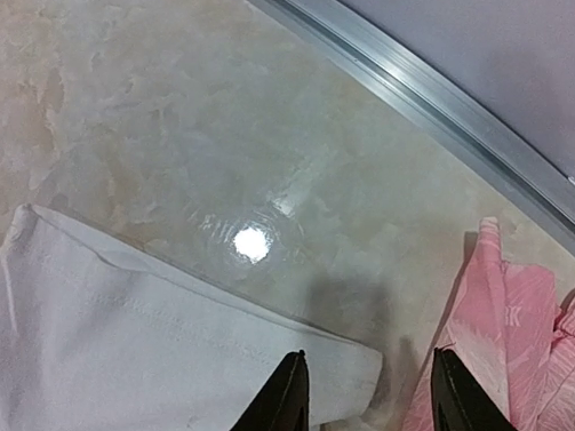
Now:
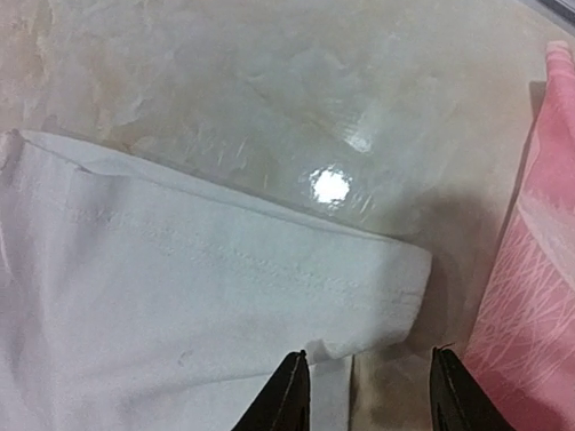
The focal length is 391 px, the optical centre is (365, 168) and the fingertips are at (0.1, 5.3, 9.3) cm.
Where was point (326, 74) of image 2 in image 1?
[314, 214]
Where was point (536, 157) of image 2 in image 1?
[463, 296]
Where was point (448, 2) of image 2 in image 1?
[413, 163]
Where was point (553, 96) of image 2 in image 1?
[480, 258]
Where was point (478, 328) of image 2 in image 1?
[413, 407]
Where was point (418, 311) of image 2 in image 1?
[373, 394]
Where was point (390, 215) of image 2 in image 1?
[355, 325]
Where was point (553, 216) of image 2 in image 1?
[472, 338]
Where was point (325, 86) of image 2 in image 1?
[313, 223]
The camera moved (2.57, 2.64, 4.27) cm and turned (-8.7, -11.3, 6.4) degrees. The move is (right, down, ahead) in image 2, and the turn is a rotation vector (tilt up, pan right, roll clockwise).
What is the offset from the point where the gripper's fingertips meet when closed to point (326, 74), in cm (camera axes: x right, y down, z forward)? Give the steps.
Match in image 1: (314, 214)
Lens distortion: small
With the camera's turn undone = (314, 214) rotated by (8.7, 11.3, -6.4) degrees = (394, 155)
Shift in y = 155 − 74 = 81 px
Pixels from centre = 155 − 168 = -13 px
Depth = (focal length × move down − pixels from centre × move ahead) / shift = (391 × 2.64 − (-13) × 4.27) / 81 = (1032.24 − (-55.51)) / 81 = 1087.75 / 81 = 13.4 cm
Right of the camera = (x − centre x) × depth / focal length = (326 − 365) × 13.4 / 391 = -1.3 cm
Down from the camera = (y − centre y) × depth / focal length = (74 − 168) × 13.4 / 391 = -3.2 cm
Offset = (right, down, depth) − fingertips = (-1.3, -3.2, 13.4) − (0.1, 5.3, 9.3) = (-1.4, -8.5, 4.1) cm
Between the fingers? no
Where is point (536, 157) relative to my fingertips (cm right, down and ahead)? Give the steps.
Match in image 1: (463, 296)
Lens distortion: too large to triangulate
Depth by eye ≈ 10.2 cm
Right of the camera ≈ 4.8 cm
Down from the camera ≈ -0.3 cm
Offset = (right, down, depth) − fingertips = (4.8, -0.3, 10.2) − (0.1, 5.3, 9.3) = (4.7, -5.6, 0.9) cm
Between the fingers? no
